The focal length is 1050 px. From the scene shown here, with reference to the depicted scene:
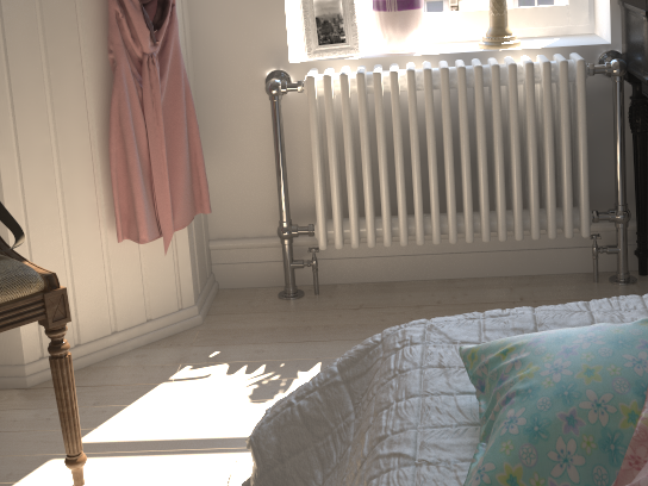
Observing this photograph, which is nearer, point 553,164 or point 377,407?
point 377,407

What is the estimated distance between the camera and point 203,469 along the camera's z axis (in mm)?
2285

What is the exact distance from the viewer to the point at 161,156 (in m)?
2.81

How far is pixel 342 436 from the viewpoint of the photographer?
1575 millimetres

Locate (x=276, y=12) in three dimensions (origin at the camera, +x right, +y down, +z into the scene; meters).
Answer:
(-0.14, -0.68, 3.06)

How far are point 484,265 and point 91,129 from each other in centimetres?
126

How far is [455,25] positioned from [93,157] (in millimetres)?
1233

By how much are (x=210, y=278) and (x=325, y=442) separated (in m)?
1.71

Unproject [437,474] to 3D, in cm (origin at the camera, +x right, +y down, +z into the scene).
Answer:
(13, 25, 121)

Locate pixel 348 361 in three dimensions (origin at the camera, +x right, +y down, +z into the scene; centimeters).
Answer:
(4, 18, 166)

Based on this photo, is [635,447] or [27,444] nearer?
[635,447]

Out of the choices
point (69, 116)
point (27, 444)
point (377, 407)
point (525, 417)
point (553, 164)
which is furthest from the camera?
point (553, 164)

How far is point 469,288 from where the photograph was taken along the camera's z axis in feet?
10.4

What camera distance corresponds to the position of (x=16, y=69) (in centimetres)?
256

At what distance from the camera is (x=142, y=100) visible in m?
2.75

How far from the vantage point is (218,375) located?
272cm

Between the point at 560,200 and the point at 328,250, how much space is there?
0.72m

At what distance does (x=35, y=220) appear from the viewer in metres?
2.67

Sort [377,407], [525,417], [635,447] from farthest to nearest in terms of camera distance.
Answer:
[377,407] → [525,417] → [635,447]

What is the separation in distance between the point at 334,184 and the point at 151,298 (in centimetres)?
60

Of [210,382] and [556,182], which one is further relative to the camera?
[556,182]

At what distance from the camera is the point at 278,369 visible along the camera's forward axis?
8.95ft

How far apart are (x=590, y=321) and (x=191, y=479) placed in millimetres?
1041
